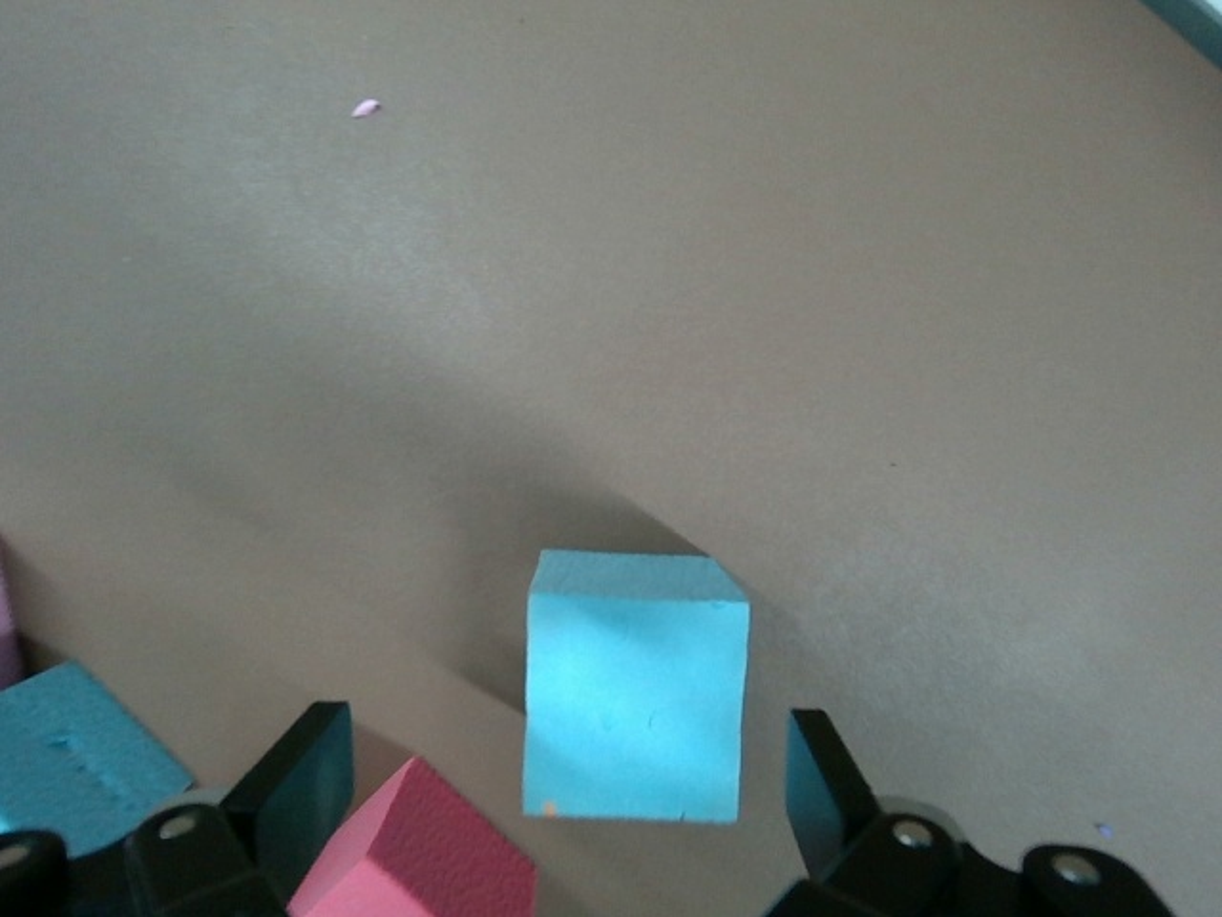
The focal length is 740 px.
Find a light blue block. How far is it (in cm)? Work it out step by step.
Location: (634, 635)
Edge pixels: (632, 818), (639, 557)
Size in pixels = sqrt((639 - 632)^2 + (818 - 557)^2) = 261 px
Physical size ≈ 7.5 cm
Depth = focal length * physical size / size in pixels = 740 * 7.5 / 261 = 21.3 cm
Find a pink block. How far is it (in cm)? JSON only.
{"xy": [417, 851], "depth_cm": 21.9}
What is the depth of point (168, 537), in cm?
24.7
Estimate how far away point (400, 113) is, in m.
0.237
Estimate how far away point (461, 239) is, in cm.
24.1
